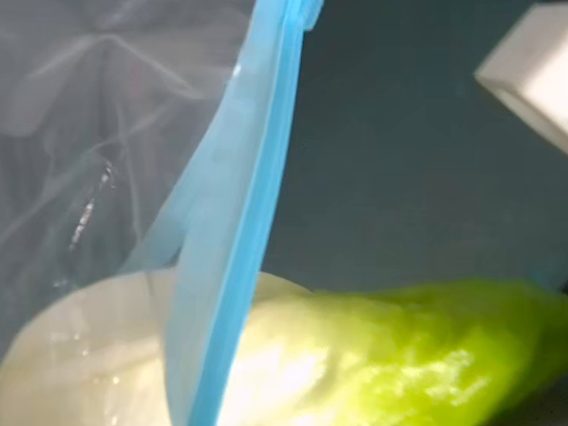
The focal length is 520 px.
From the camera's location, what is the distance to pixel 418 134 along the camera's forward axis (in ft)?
1.365

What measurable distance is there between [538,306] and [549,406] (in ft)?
0.093

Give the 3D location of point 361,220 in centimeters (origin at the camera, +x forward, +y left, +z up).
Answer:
(38.5, -5.2, -0.6)

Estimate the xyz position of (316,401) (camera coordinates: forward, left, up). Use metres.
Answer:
(0.139, -0.007, -0.047)

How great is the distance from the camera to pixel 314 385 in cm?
13.9

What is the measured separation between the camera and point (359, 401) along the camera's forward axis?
5.59 inches

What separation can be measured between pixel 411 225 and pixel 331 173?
0.075 meters

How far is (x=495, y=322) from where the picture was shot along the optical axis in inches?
6.09

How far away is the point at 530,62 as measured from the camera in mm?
120

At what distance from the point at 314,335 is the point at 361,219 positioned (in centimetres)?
25.1

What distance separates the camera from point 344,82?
0.389 metres

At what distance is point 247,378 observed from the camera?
5.31 inches

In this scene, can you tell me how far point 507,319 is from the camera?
0.158 meters

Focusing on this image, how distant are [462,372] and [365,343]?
0.092ft

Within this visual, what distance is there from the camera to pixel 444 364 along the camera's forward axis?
0.147 metres

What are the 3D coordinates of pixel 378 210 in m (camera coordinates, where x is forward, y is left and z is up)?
(0.392, -0.064, 0.001)

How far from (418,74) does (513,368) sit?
306mm
